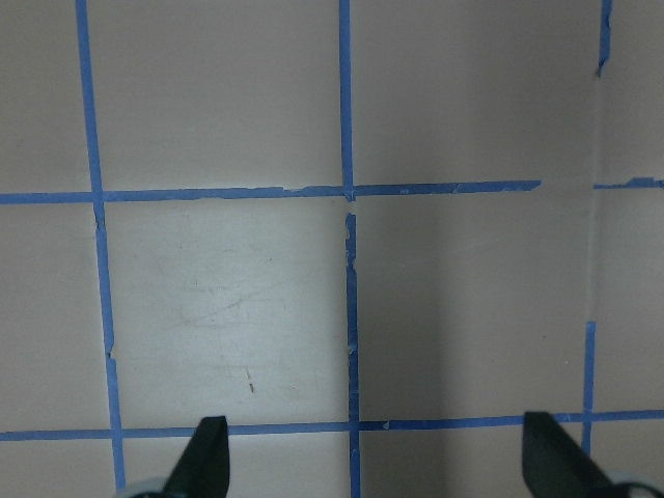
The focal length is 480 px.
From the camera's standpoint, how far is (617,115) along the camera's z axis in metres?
0.46

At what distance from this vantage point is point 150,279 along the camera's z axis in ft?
1.54

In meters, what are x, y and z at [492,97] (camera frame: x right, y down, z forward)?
(0.149, -0.146, 0.455)

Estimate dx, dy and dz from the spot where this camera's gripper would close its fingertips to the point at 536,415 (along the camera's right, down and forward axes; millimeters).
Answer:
(46, -10, -21)

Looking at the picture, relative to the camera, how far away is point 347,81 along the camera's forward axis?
45.1cm

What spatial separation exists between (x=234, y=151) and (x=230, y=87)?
5.9 cm

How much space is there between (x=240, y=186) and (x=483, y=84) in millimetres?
250

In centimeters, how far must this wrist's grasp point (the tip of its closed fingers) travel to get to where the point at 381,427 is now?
35.8

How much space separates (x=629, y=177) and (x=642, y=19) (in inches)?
5.82

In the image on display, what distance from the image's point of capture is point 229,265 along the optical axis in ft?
1.54

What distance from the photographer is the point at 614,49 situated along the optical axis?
45.2 cm

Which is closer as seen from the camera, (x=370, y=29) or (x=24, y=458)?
(x=370, y=29)

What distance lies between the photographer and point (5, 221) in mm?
461

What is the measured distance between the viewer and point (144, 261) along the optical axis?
18.45 inches

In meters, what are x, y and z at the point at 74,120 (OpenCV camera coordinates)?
(-0.245, -0.122, 0.451)

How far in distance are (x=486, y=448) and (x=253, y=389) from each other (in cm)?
24.8

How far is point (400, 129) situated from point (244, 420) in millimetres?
330

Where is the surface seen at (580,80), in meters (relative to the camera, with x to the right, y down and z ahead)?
(0.233, -0.162, 0.455)

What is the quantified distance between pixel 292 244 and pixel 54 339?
255mm

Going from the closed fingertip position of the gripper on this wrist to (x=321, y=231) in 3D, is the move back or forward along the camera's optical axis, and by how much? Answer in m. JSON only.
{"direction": "forward", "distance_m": 0.308}

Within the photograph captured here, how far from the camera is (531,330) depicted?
484 mm

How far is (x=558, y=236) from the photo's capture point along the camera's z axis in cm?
47.3

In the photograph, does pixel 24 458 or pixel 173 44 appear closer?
pixel 173 44

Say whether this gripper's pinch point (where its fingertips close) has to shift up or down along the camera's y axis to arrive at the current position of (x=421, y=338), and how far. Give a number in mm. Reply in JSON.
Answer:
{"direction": "down", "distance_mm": 31}
